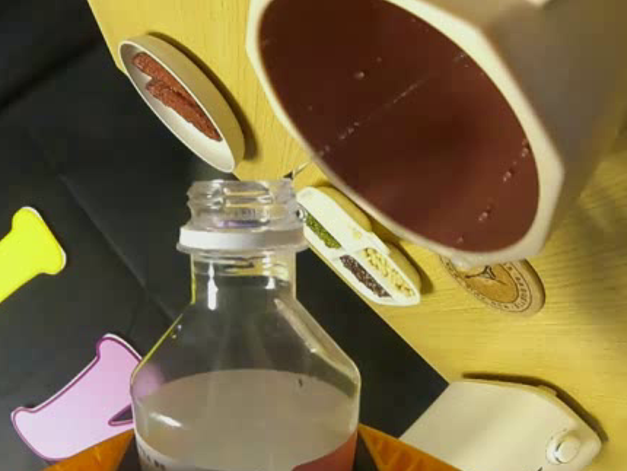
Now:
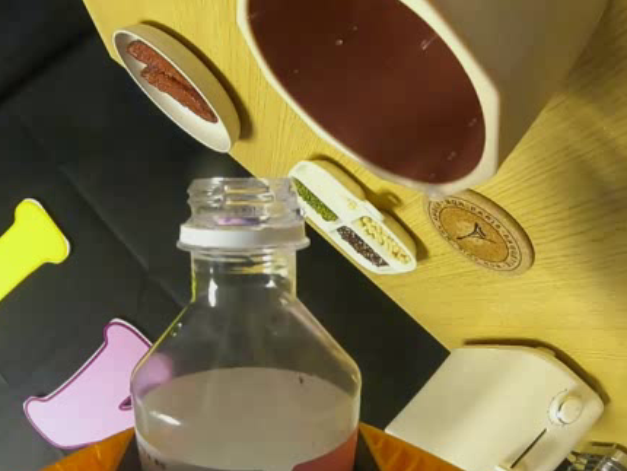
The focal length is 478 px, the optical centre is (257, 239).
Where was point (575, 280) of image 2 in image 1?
[584, 325]
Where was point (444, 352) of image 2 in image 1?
[443, 383]
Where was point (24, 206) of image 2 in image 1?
[21, 214]
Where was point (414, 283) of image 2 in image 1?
[417, 315]
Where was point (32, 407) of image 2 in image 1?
[20, 418]
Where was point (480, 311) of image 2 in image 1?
[483, 347]
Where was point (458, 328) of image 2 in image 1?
[459, 362]
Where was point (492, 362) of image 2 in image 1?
[491, 398]
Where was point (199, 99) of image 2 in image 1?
[203, 116]
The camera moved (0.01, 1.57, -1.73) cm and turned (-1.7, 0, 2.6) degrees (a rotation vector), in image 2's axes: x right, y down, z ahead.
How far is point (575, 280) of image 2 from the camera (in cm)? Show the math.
Same point in image 1: (584, 325)
Lens distortion: too large to triangulate
Depth ≈ 29.5 cm
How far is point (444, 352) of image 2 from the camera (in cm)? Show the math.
Same point in image 1: (443, 383)
Lens distortion: too large to triangulate
Depth ≈ 70.5 cm
